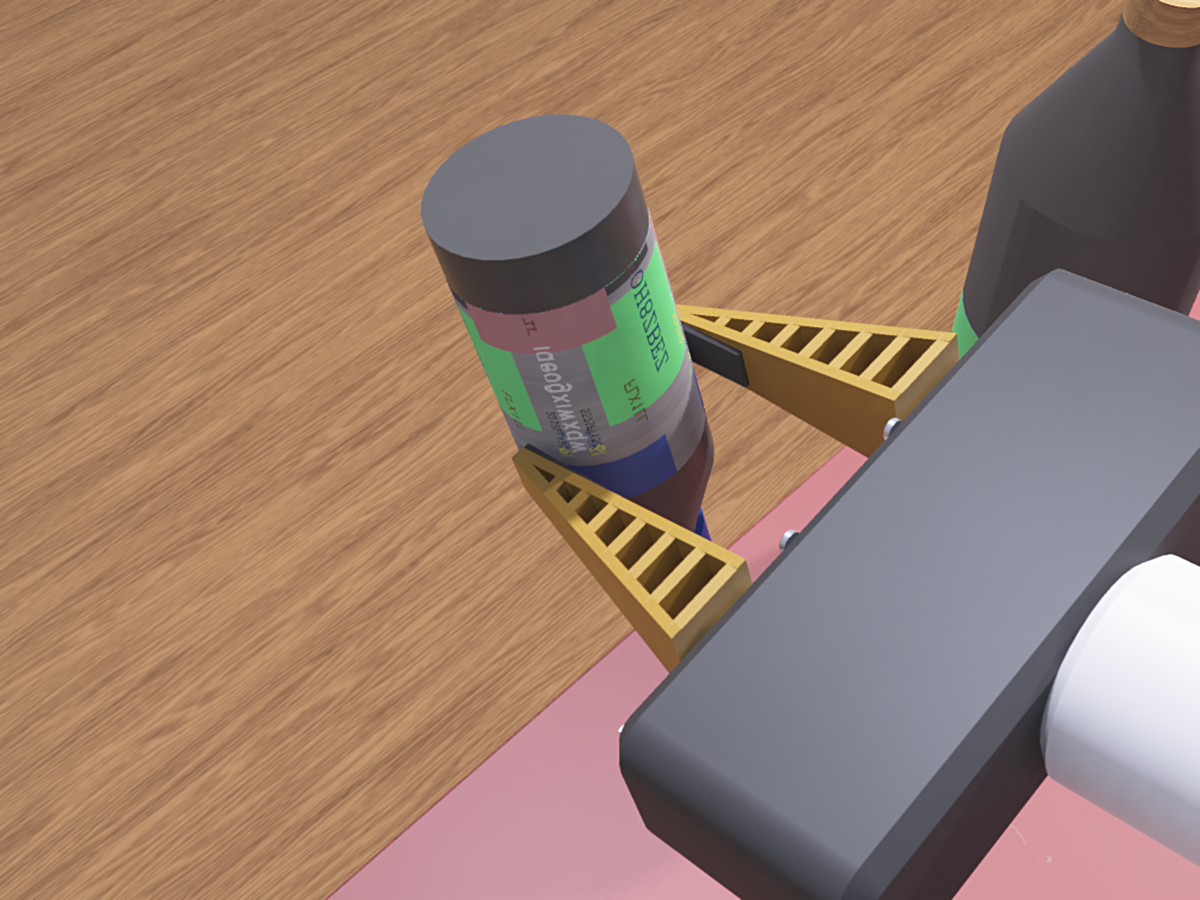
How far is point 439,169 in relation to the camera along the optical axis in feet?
1.072

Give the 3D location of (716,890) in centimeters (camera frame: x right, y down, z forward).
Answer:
(4.8, 18.3, 64.1)

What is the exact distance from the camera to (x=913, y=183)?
6.682 feet

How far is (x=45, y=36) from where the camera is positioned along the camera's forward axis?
223.6cm

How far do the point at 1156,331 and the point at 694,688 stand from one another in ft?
0.392

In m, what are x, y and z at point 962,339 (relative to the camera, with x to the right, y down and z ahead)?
(0.150, -0.046, 0.641)

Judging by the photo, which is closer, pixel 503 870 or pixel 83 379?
pixel 503 870

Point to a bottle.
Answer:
(574,307)

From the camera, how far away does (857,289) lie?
1914 millimetres

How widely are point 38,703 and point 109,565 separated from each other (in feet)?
0.564

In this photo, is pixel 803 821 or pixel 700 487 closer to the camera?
pixel 803 821

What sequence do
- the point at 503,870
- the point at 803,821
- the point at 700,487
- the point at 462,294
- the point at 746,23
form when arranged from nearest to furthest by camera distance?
the point at 803,821 → the point at 462,294 → the point at 700,487 → the point at 503,870 → the point at 746,23

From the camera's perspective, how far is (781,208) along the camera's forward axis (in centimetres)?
200.6

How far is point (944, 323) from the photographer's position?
6.159 feet

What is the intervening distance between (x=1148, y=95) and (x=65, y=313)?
62.95 inches

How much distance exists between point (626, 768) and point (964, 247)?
5.808ft

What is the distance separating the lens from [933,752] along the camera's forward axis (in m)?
0.261

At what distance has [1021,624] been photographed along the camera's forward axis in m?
0.273
